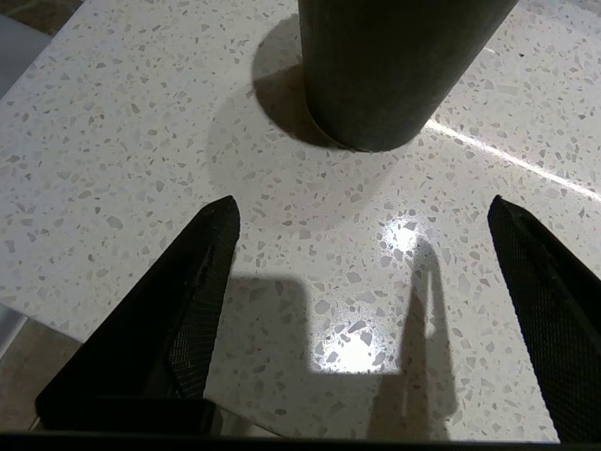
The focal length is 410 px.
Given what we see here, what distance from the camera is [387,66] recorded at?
0.127m

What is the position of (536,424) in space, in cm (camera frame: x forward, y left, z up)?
(15.4, -9.3, -7.9)

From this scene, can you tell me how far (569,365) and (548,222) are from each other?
0.409ft

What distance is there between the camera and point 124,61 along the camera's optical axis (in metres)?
0.201

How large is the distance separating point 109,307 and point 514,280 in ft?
0.479

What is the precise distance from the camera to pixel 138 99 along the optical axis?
0.639 ft

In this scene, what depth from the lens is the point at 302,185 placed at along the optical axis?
7.20 inches

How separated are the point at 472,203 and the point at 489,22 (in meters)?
0.088

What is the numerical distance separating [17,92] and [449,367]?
0.223 meters

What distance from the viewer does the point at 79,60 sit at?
0.658 feet

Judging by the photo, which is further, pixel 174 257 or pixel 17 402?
pixel 17 402

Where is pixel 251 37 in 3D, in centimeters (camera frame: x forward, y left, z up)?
(20.6, 2.4, 9.2)

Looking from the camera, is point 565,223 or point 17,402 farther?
point 17,402

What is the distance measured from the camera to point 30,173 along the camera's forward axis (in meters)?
0.183

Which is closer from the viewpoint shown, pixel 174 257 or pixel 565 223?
pixel 174 257

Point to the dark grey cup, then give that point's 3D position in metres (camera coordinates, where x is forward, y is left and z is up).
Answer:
(388, 68), at (0.128, -0.028, 0.049)

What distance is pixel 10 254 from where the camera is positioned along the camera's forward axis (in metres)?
0.172

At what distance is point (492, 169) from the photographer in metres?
0.186
